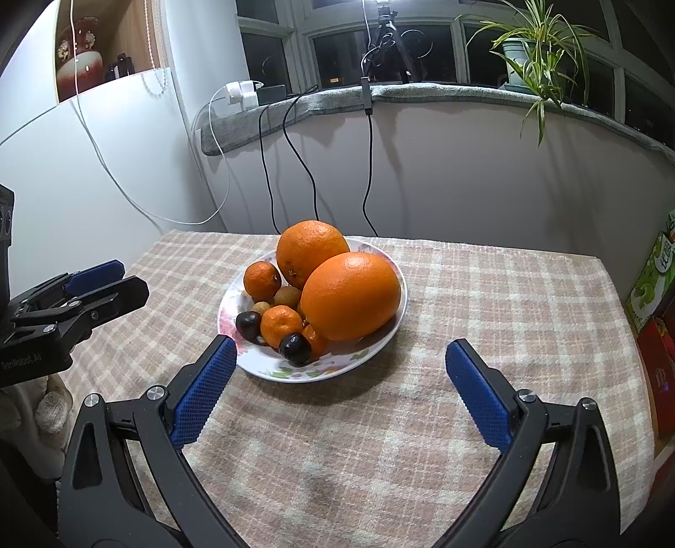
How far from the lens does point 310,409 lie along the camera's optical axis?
17.9 centimetres

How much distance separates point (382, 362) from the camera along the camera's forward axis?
7.99 inches

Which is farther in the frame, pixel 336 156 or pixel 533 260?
pixel 336 156

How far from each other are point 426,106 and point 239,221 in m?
0.534

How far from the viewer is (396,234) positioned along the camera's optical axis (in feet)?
1.763

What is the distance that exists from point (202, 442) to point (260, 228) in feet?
1.840

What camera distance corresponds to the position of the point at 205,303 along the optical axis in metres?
0.295

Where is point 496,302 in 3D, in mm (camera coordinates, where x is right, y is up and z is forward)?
(159, -36, 227)

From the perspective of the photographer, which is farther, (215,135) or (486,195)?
(215,135)

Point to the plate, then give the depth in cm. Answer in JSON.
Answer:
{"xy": [395, 320], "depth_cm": 19.7}

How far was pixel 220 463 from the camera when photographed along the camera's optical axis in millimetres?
142

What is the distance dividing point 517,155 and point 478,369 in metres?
0.433

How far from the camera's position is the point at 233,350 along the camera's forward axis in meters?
0.102

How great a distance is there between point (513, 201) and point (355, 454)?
475mm

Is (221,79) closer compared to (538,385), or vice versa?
(538,385)

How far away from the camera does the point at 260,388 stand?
0.198 metres

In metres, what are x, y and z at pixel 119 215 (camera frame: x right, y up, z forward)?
(-0.452, 0.106, 0.382)

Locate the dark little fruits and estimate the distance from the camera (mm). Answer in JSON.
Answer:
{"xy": [294, 348], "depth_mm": 184}

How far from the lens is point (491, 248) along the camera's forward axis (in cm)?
29.0
